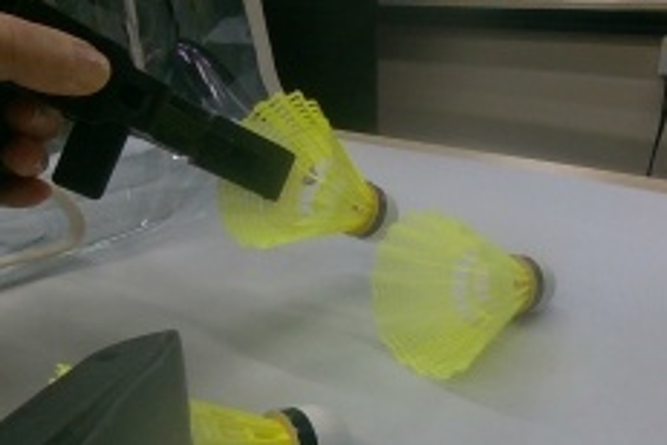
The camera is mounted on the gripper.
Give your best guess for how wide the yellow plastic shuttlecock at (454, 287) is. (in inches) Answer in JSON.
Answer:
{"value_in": 2.3}
